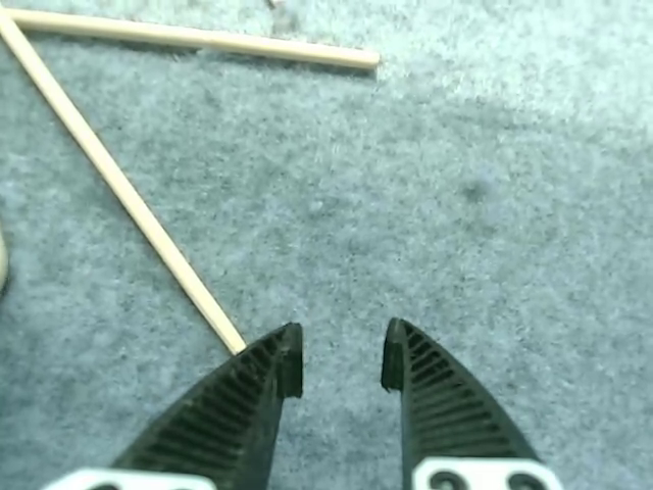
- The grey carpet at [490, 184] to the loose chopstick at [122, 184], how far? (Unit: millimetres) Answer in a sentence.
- That's roughly 128 mm.
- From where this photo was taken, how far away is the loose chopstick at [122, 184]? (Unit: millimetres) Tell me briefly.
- Looks like 150 mm.
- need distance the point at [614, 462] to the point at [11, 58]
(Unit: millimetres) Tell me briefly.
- Around 246 mm, point to point.
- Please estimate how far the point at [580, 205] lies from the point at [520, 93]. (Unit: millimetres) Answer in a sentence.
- They're about 49 mm apart.
